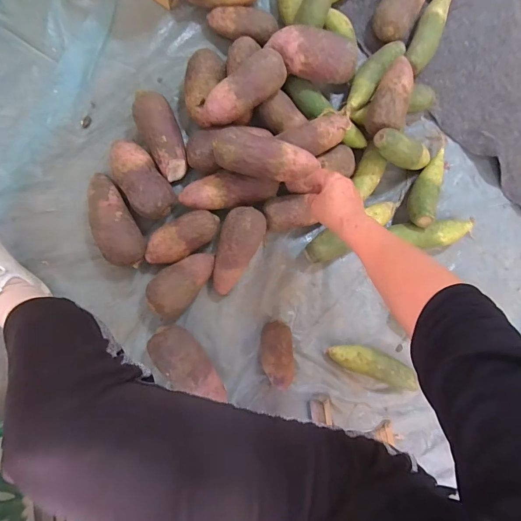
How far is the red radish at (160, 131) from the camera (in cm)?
62.7
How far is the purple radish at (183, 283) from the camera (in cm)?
60.8
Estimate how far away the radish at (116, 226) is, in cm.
60.5
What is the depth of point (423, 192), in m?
0.666
